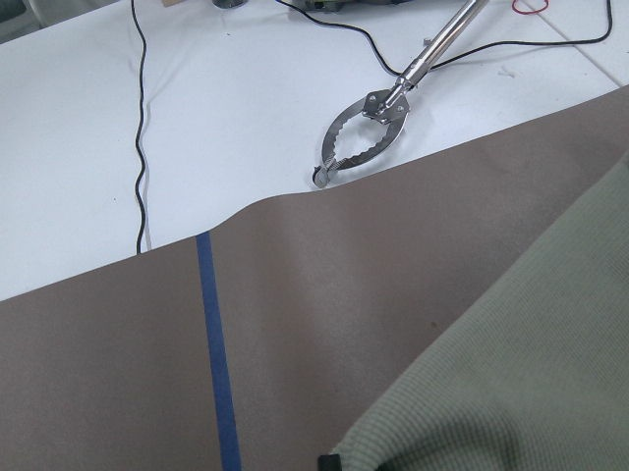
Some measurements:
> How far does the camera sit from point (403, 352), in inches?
Close to 9.5 inches.
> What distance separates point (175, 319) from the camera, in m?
0.283 meters, roughly.
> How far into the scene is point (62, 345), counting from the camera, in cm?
Depth: 29.1 centimeters.
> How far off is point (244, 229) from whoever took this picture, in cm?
It's roughly 31.1 centimeters from the lens.
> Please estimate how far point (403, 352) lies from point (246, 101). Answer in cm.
Somewhere around 42.7 centimeters.
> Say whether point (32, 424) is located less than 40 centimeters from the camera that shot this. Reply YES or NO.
YES.
